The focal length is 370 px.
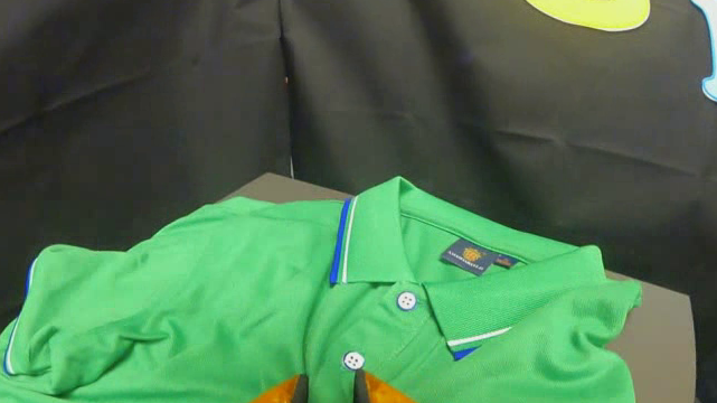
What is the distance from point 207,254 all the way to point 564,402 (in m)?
0.233

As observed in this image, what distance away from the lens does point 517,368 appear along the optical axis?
13.7cm

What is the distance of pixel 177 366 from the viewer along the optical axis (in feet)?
0.474

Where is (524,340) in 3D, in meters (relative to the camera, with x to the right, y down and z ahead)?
(0.080, 0.073, 0.149)

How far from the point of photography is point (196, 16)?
1.841 ft

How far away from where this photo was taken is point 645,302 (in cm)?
18.4

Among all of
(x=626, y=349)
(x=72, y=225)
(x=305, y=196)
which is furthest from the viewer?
(x=72, y=225)

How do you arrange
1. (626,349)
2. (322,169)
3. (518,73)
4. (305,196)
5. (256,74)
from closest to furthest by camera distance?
(626,349) < (305,196) < (518,73) < (256,74) < (322,169)

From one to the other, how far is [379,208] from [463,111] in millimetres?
566

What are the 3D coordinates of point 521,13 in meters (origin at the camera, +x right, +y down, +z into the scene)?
(0.323, -0.437, 0.584)

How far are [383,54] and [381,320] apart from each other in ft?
2.282

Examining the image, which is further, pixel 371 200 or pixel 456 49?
pixel 456 49

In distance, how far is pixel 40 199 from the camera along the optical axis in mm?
452

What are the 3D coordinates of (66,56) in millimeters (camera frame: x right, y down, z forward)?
(-464, -296, 408)

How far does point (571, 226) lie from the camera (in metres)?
0.708

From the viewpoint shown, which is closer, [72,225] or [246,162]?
[72,225]

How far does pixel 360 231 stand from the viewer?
24.2 centimetres

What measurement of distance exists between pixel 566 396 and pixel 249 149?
29.97 inches

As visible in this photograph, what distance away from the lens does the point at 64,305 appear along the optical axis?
16.9cm

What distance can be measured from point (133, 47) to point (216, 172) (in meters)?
0.347

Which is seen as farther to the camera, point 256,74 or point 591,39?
point 256,74

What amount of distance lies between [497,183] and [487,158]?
0.066 m

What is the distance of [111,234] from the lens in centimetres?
57.8
